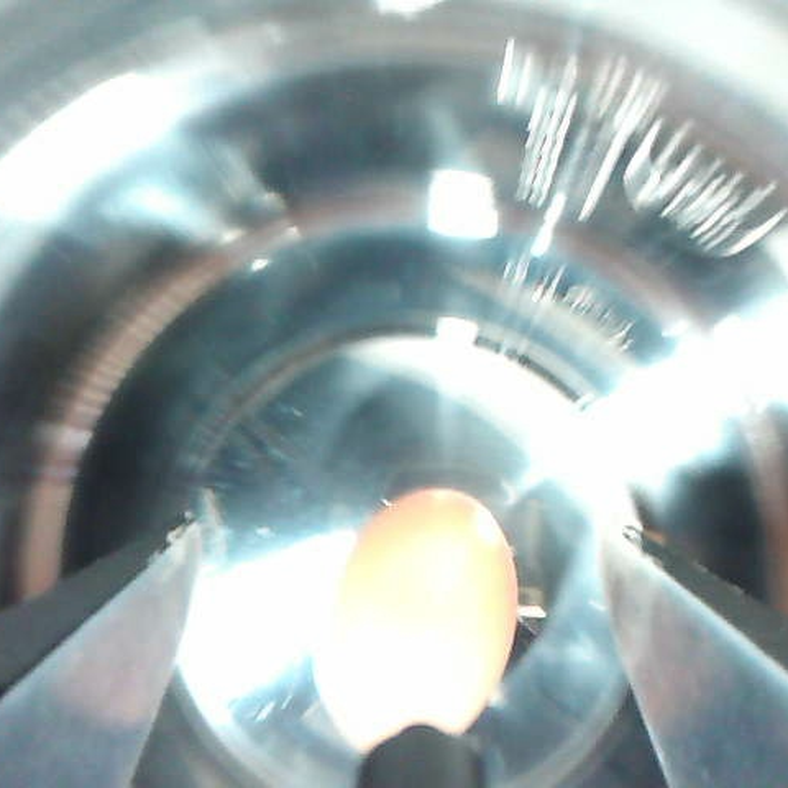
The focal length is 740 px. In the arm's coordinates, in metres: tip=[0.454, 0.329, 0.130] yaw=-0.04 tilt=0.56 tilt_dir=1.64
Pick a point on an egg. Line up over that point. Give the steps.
Egg: pixel (416, 644)
Where the gripper would land: (425, 532)
Offset right in the picture: about -0.003 m
Offset up in the picture: about -0.028 m
Picture right, in the arm's axes = (cos(yaw), sin(yaw)) = (cos(-0.04), sin(-0.04)) = (0.999, -0.040)
Picture up, in the arm's axes = (-sin(yaw), cos(yaw)) = (0.040, 0.999)
Move = offset right * picture right + offset up * picture up = -0.003 * (0.999, -0.040) + (-0.028) * (0.040, 0.999) = (-0.004, -0.028) m
Goal = tip + move = (0.454, 0.329) + (-0.004, -0.028) = (0.450, 0.301) m
Length of the move = sqrt((-0.004)^2 + (-0.028)^2) = 0.028 m
Lined up before the move (within 0.02 m)? 0.028 >= 0.02, so no
